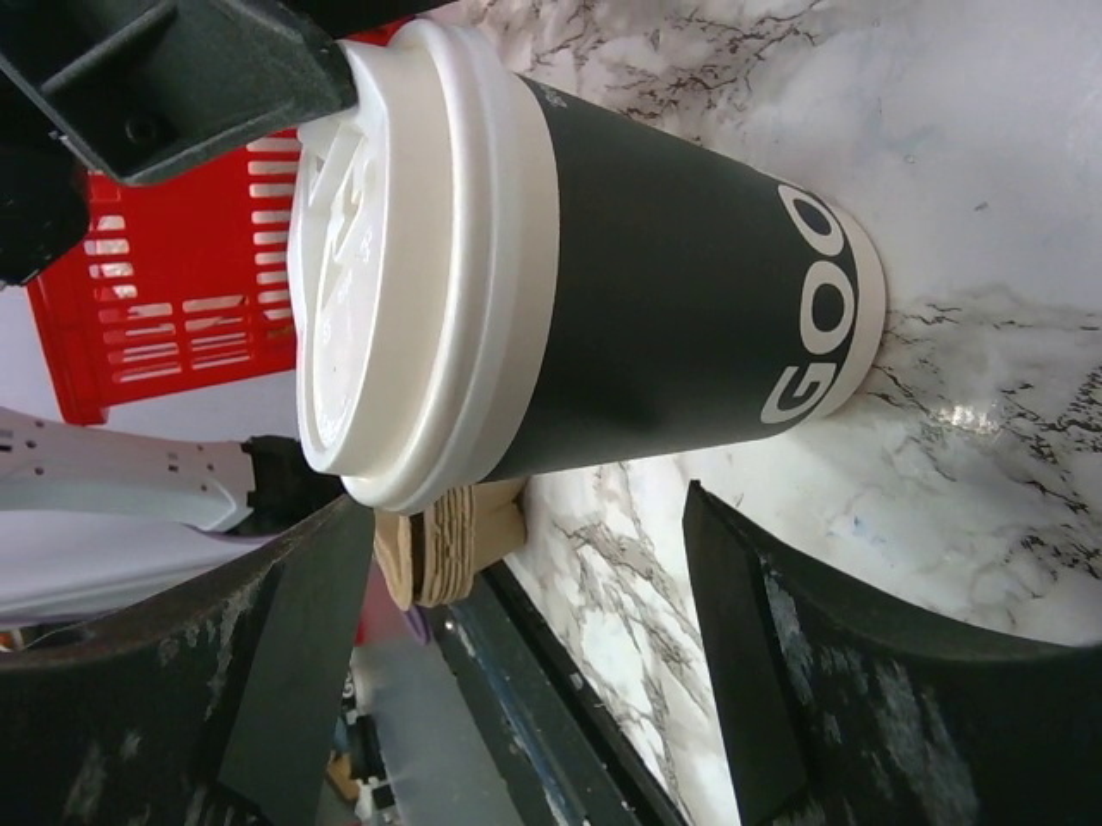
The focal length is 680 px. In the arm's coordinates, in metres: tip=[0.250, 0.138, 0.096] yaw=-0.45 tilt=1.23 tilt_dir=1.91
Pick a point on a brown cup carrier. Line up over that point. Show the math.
Brown cup carrier: at (431, 551)
Going straight down, the gripper lands at: (811, 464)
Error right in the image: about -0.173 m
Error up in the image: about -0.068 m
Image right, in the arm's axes = (cos(yaw), sin(yaw)) = (cos(-0.45), sin(-0.45)) = (0.900, -0.435)
Image up, in the arm's axes = (-sin(yaw), cos(yaw)) = (0.435, 0.900)
Move = error right * image right + error up * image up = -0.173 * (0.900, -0.435) + (-0.068) * (0.435, 0.900) = (-0.185, 0.014) m
Goal = tip + move = (0.250, 0.138) + (-0.185, 0.014) = (0.065, 0.152) m
Distance to move = sqrt((-0.185)^2 + 0.014^2) = 0.186 m
Already lined up (within 0.02 m)? 0.186 >= 0.02, so no
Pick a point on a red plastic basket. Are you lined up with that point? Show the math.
Red plastic basket: at (169, 302)
Going straight down, the gripper lands at: (811, 464)
Error right in the image: about -0.412 m
Error up in the image: about 0.058 m
Image right, in the arm's axes = (cos(yaw), sin(yaw)) = (cos(-0.45), sin(-0.45)) = (0.900, -0.435)
Image up, in the arm's axes = (-sin(yaw), cos(yaw)) = (0.435, 0.900)
Move = error right * image right + error up * image up = -0.412 * (0.900, -0.435) + 0.058 * (0.435, 0.900) = (-0.346, 0.231) m
Goal = tip + move = (0.250, 0.138) + (-0.346, 0.231) = (-0.096, 0.369) m
Distance to move = sqrt((-0.346)^2 + 0.231^2) = 0.416 m
Lined up (within 0.02 m)? 0.416 >= 0.02, so no
